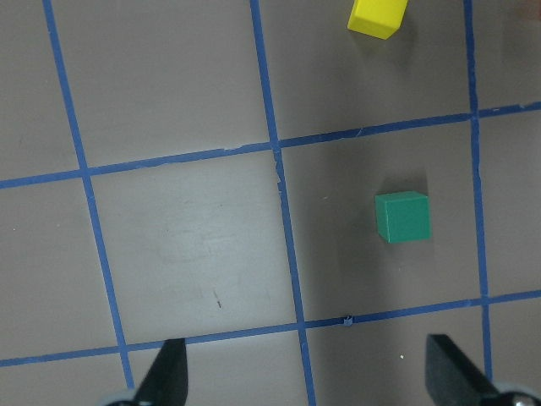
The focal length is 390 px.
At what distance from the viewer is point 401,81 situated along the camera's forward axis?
464 millimetres

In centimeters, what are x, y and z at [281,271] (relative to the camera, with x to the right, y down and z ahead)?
(1.1, 8.5, 50.4)

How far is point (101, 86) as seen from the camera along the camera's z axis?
18.45 inches

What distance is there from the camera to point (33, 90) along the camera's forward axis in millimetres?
470

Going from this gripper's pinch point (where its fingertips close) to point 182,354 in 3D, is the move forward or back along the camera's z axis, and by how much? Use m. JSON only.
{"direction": "back", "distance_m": 0.021}

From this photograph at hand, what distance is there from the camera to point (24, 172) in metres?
0.486

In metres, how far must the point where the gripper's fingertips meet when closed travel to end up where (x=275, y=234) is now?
0.336

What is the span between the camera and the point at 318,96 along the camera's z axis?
18.43 inches

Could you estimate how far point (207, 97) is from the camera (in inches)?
18.48

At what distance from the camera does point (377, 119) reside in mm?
472

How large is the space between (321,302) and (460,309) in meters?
0.181

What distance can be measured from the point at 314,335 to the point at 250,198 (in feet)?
0.658

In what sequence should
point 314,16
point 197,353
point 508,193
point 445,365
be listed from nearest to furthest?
point 445,365
point 314,16
point 508,193
point 197,353

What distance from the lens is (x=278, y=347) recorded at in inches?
20.49

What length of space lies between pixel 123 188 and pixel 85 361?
0.801ft

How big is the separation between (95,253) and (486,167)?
19.70 inches

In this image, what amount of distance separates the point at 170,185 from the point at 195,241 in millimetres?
77

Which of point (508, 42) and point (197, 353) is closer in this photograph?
point (508, 42)

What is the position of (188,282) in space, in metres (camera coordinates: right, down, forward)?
(-0.108, 0.100, 0.507)

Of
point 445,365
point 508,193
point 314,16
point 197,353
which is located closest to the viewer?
point 445,365

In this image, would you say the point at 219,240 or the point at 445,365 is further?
the point at 219,240

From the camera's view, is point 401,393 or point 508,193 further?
point 401,393

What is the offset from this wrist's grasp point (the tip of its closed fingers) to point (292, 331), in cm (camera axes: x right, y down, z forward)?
(1.3, 10.9, 35.6)

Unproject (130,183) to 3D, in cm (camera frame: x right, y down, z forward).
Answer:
(-17.7, -2.6, 48.7)

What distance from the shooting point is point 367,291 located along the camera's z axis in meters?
0.507

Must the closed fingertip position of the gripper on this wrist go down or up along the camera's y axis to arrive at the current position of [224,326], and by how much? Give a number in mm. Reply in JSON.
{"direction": "down", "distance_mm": 104}

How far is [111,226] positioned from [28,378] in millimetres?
249
